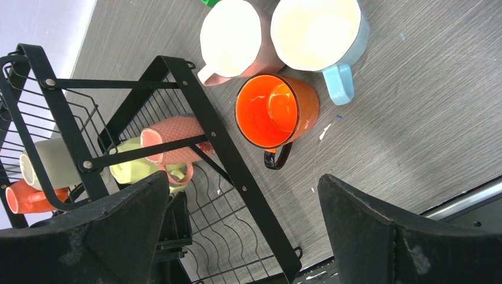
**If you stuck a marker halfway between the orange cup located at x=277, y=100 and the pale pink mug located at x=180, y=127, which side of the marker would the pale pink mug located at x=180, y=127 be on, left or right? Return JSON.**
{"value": "left"}

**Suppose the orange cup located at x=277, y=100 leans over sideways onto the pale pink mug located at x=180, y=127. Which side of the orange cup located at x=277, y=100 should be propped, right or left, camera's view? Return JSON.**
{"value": "left"}

